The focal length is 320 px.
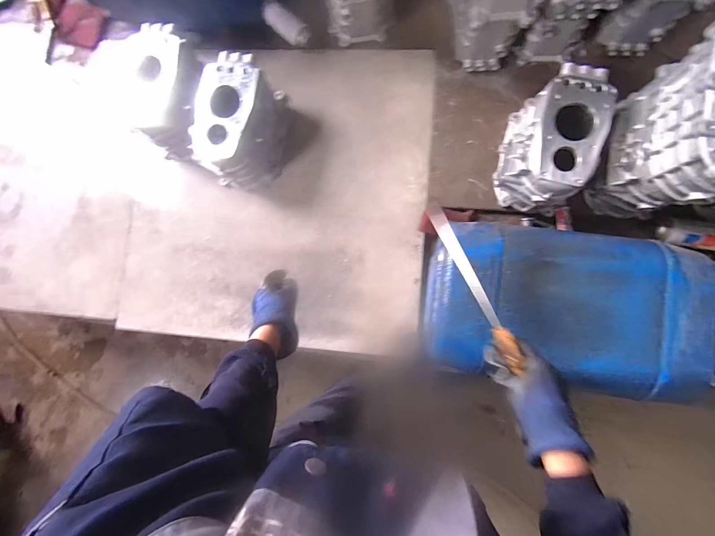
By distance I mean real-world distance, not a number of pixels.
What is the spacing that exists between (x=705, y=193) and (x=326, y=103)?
31.70 inches

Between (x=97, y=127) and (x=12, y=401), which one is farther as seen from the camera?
(x=12, y=401)

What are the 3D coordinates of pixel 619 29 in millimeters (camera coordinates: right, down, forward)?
(589, -537, 725)

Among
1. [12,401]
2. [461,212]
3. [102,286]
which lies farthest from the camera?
[12,401]

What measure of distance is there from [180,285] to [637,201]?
1090mm

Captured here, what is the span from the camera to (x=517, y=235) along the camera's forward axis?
577mm

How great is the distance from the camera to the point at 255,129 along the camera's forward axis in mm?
736

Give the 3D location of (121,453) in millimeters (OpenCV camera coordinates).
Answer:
(-151, 119, 206)

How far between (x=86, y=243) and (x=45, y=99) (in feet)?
1.428

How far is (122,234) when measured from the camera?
2.892ft

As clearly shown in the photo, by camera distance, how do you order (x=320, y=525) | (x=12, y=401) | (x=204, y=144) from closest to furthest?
1. (x=320, y=525)
2. (x=204, y=144)
3. (x=12, y=401)

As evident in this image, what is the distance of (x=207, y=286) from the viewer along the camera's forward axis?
85.2 centimetres

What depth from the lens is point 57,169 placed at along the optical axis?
0.937m

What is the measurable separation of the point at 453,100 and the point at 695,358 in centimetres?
70.5

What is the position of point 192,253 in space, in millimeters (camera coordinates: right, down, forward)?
(-439, -38, 859)

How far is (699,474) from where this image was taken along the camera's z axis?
1006 mm

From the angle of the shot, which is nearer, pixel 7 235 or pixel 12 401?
pixel 7 235

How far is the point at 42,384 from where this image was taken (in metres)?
1.375

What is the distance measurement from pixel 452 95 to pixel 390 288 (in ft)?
1.672

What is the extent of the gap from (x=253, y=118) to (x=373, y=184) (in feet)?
1.043

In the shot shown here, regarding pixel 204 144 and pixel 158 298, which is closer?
pixel 204 144

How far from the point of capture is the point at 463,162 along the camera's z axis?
80.7 centimetres

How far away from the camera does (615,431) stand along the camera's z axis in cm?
108.9
